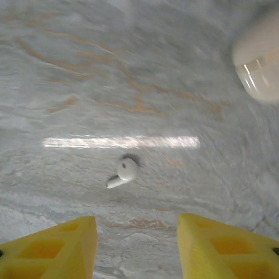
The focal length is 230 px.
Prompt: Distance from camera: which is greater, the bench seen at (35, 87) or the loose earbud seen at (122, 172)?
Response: the loose earbud

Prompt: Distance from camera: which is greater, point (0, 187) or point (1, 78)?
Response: point (0, 187)

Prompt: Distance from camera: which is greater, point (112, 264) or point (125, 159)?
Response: point (112, 264)

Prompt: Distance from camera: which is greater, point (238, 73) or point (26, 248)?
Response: point (238, 73)

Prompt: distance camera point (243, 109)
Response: 0.147 m

